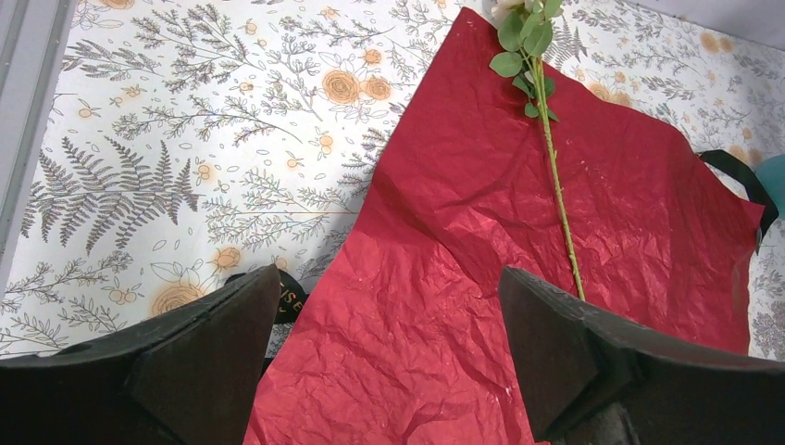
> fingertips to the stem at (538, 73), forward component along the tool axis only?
371mm more.
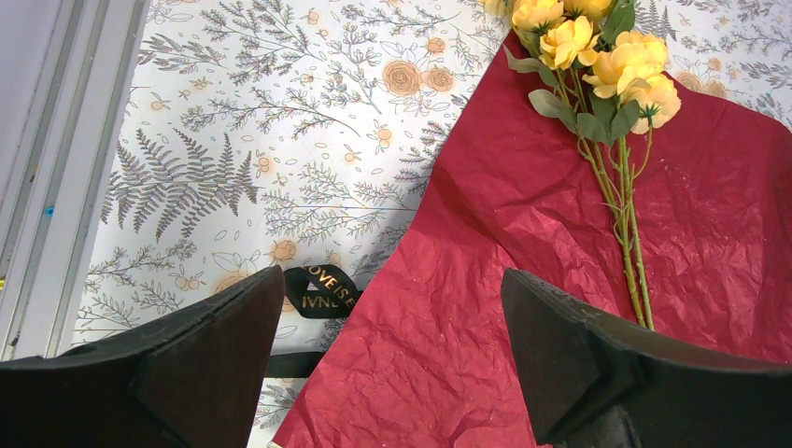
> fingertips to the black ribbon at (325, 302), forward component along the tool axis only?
87mm more.
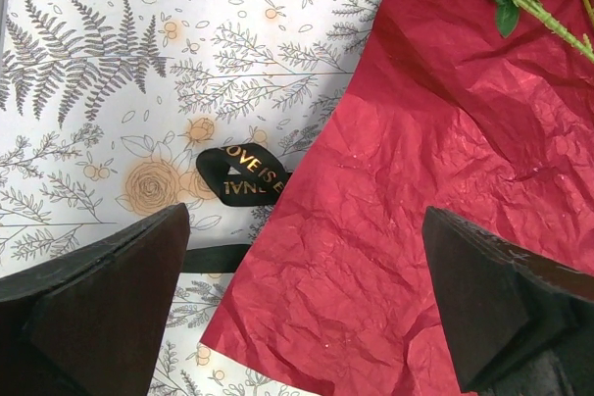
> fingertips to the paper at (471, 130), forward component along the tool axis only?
141mm more.
